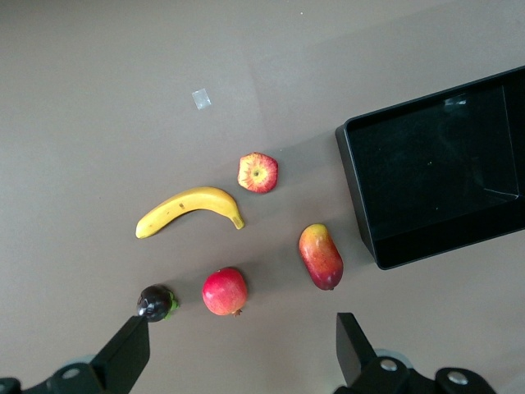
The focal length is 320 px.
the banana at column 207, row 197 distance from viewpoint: 21.1 inches
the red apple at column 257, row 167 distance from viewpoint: 19.7 inches
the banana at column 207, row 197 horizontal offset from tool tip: 3.5 inches left
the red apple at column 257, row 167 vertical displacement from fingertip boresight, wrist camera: 3.3 inches up
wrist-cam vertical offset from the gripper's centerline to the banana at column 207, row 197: 1.4 inches up
